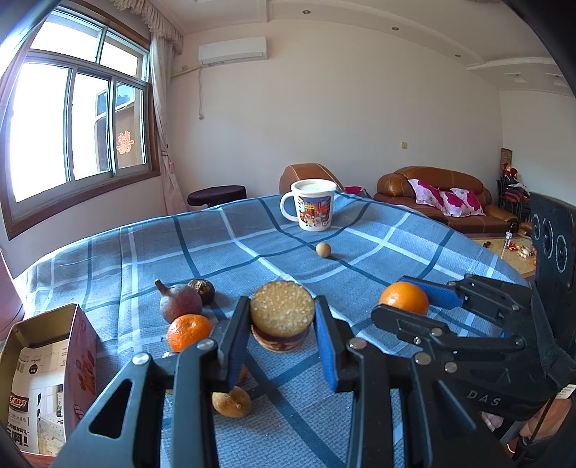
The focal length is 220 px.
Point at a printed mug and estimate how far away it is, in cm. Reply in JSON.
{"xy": [311, 205], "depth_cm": 44.5}
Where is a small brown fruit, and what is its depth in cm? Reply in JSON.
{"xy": [231, 401], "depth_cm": 12.3}
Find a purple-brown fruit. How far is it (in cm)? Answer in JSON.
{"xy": [179, 302], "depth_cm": 20.5}
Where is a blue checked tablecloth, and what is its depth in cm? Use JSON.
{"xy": [360, 259], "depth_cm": 35.1}
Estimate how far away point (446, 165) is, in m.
2.413
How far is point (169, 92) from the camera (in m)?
1.920
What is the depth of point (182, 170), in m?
2.335
